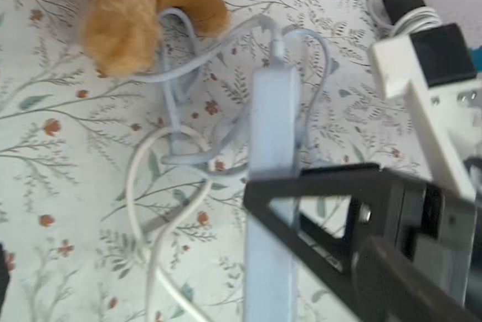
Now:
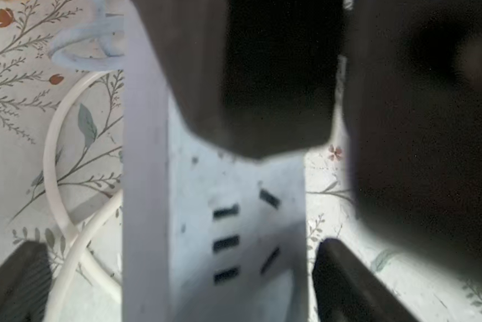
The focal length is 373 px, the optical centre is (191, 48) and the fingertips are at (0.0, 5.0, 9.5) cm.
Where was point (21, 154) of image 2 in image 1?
[109, 175]
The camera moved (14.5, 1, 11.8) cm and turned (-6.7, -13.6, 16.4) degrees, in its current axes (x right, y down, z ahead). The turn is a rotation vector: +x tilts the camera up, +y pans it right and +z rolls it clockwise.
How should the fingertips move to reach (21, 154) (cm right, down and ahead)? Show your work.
In image 1: (109, 175)
Lens distortion: small
With the camera's turn undone = (109, 175) rotated by (6.7, 13.6, -16.4) degrees = (230, 132)
Disparity in x = 230 − 21 = 209 px
Pixels from centre = 230 − 191 = 39 px
Depth = (focal length × move right − pixels from centre × move ahead) ÷ disparity = (373 × 14.5 − 39 × 11.8) ÷ 209 = (5408.5 − 460.2) ÷ 209 = 4948.3 ÷ 209 = 23.7 cm
Right of the camera ≈ -10.7 cm
Down from the camera ≈ 6.3 cm
Offset = (right, down, depth) − fingertips = (-10.7, 6.3, 23.7) − (0.0, 5.0, 9.5) = (-10.7, 1.3, 14.2) cm
Between the fingers? no
